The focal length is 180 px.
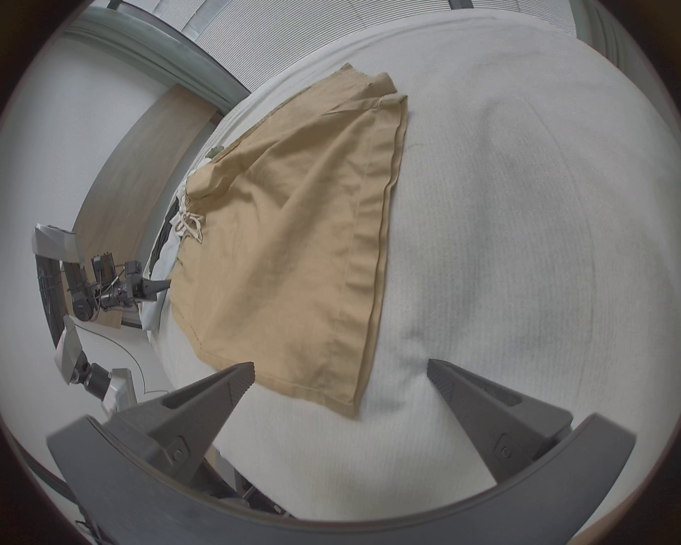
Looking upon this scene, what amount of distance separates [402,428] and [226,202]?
0.339 metres

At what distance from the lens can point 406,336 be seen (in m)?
0.086

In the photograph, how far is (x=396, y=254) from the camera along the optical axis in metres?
0.100

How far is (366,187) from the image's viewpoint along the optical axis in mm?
120

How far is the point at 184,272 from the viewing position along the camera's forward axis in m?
0.309

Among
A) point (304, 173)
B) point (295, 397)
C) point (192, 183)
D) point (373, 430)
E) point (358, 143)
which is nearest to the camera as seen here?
point (373, 430)

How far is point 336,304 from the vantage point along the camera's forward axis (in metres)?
0.111

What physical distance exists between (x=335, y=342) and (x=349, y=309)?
21 millimetres

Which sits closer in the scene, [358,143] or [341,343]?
[341,343]

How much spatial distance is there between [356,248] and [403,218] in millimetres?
34

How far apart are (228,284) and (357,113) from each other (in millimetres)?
220

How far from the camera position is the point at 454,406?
6.1cm

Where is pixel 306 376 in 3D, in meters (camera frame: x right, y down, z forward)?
(-0.021, 0.065, 0.107)

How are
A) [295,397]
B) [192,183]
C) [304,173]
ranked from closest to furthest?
1. [295,397]
2. [304,173]
3. [192,183]

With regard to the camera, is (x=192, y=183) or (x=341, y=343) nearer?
(x=341, y=343)

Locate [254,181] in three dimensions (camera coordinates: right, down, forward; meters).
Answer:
(-0.103, -0.110, 0.195)

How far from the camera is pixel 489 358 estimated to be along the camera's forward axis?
6.4 centimetres

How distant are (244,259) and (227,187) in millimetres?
151

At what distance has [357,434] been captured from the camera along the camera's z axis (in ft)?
0.271

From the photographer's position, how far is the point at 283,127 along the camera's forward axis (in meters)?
0.232

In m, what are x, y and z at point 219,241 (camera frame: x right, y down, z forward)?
(-0.179, -0.048, 0.241)

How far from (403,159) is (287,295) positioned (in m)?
0.129
